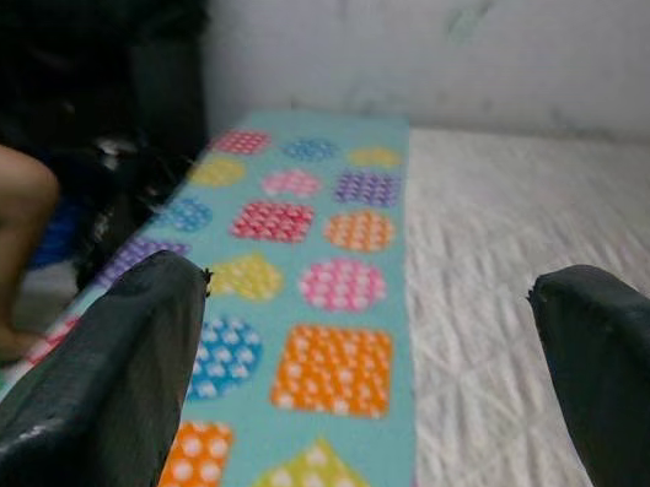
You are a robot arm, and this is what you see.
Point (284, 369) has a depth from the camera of 611 mm.
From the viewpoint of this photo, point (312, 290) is 748 mm away.
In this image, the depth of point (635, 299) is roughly 78 mm.
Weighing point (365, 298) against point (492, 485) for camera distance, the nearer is point (492, 485).
